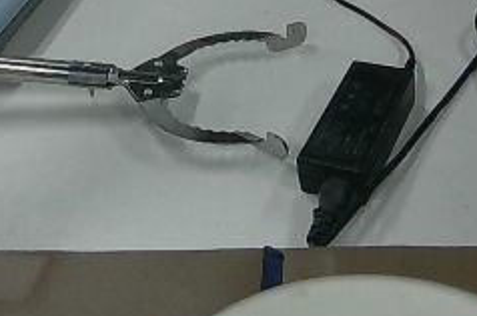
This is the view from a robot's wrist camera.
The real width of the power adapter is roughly 4.8 cm.
